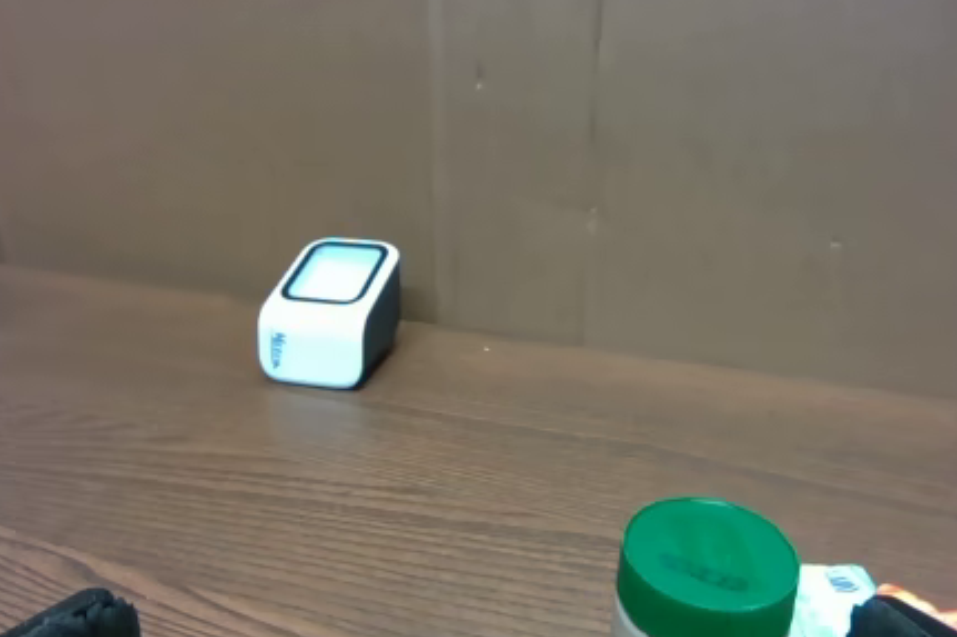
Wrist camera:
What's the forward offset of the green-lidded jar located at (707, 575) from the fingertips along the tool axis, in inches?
Close to 5.1 inches.
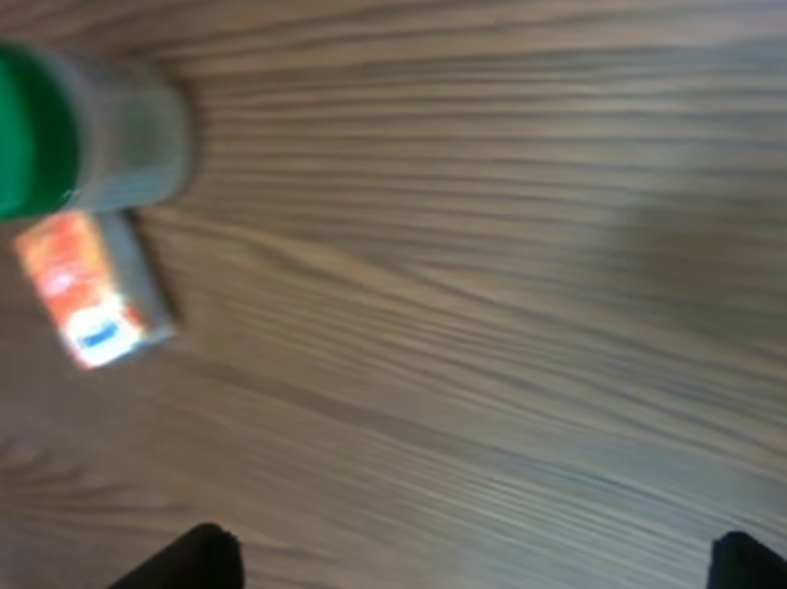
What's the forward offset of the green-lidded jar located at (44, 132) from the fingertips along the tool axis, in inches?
Close to 6.7 inches.
